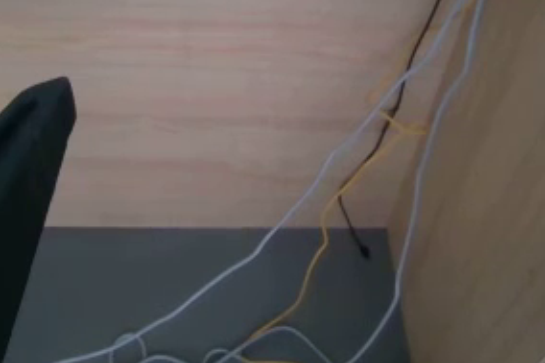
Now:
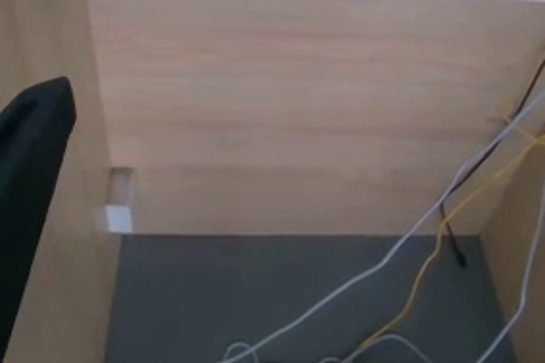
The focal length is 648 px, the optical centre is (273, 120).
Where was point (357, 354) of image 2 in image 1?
[247, 345]
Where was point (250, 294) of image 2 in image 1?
[145, 285]
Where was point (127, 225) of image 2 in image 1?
hidden
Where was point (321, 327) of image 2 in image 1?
[212, 318]
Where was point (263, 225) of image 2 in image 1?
[164, 217]
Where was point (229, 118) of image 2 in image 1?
[107, 107]
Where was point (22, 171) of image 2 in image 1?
on the gripper
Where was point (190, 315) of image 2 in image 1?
[82, 306]
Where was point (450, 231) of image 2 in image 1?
[349, 223]
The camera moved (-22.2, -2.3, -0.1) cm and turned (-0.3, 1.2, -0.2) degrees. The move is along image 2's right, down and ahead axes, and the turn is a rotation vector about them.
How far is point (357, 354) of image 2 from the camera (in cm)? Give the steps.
Same point in image 1: (247, 345)
Lens distortion: small
Corrected for the turn = (247, 345) rotated by (0.3, -1.2, 0.2) degrees = (233, 341)
Shift in x = 233 - 357 = -124 px
Pixels from centre = 233 - 273 = -40 px
Depth = (focal length * move right - pixels from centre * move ahead) / shift = (648 * (-22.2) - (-40) * (-0.1)) / (-124) = (-14385.6 - 4) / (-124) = -14389.6 / (-124) = 116.0 cm
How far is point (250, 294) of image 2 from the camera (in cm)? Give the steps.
Same point in image 1: (145, 285)
Lens distortion: small
Corrected for the turn = (145, 285) rotated by (0.3, -1.2, 0.2) degrees = (130, 282)
Shift in x = 130 - 250 = -120 px
Pixels from centre = 130 - 273 = -143 px
Depth = (focal length * move right - pixels from centre * move ahead) / shift = (648 * (-22.2) - (-143) * (-0.1)) / (-120) = (-14385.6 - 14.3) / (-120) = -14399.9 / (-120) = 120.0 cm
